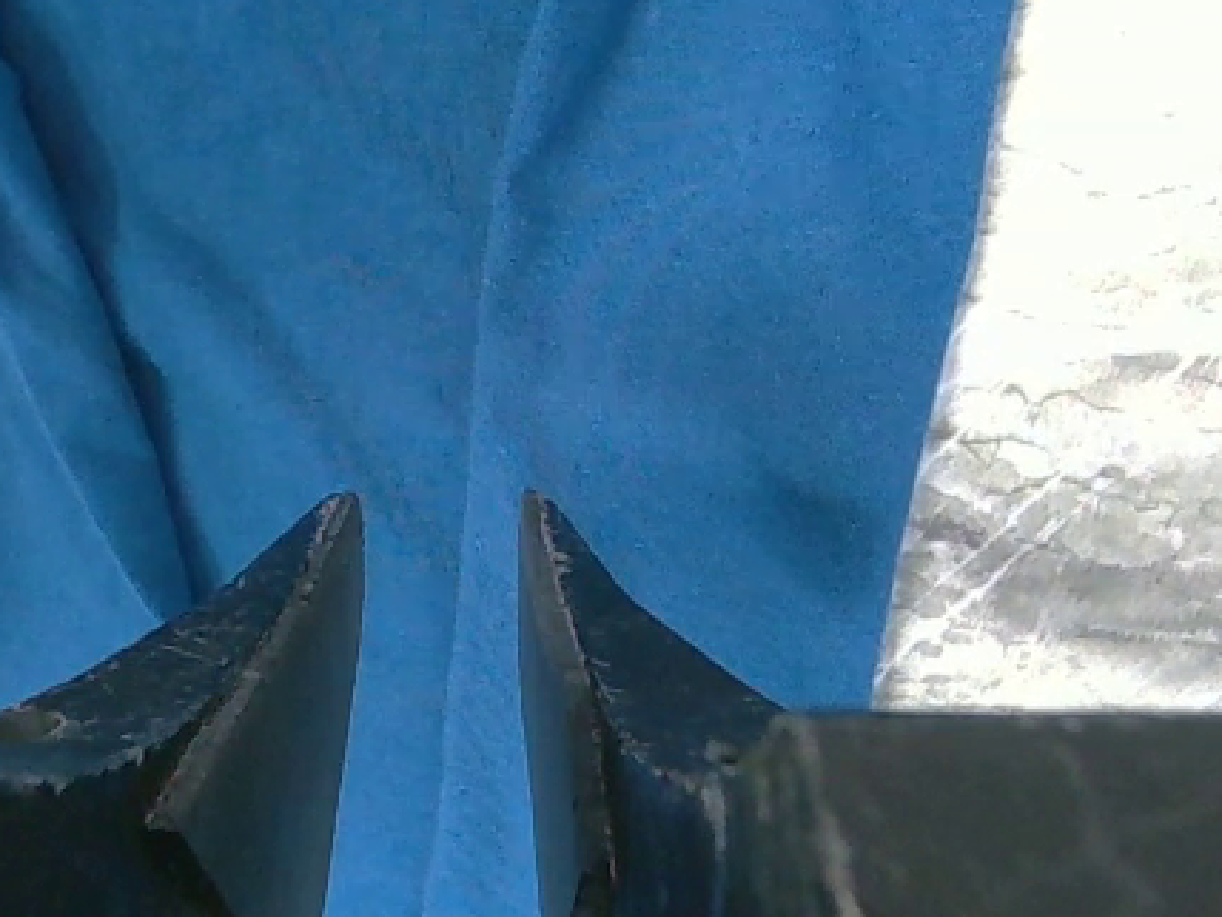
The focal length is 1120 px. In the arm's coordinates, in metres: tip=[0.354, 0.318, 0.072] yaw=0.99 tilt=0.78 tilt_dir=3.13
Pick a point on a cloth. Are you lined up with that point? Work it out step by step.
Cloth: pixel (431, 112)
Spot straight below the gripper: (584, 432)
Offset right in the picture ≈ -0.031 m
Offset up in the picture ≈ 0.053 m
Picture right, in the arm's axes = (cos(yaw), sin(yaw)) = (cos(0.99), sin(0.99)) = (0.549, 0.836)
Picture up, in the arm's axes = (-sin(yaw), cos(yaw)) = (-0.836, 0.549)
Move = offset right · picture right + offset up · picture up = -0.031 · (0.549, 0.836) + 0.053 · (-0.836, 0.549) = (-0.061, 0.003) m
Goal = tip + move = (0.354, 0.318) + (-0.061, 0.003) = (0.293, 0.321) m
Distance to move = √((-0.061)² + 0.003²) = 0.061 m
Lined up (within 0.02 m)? 0.061 ≥ 0.02, so no
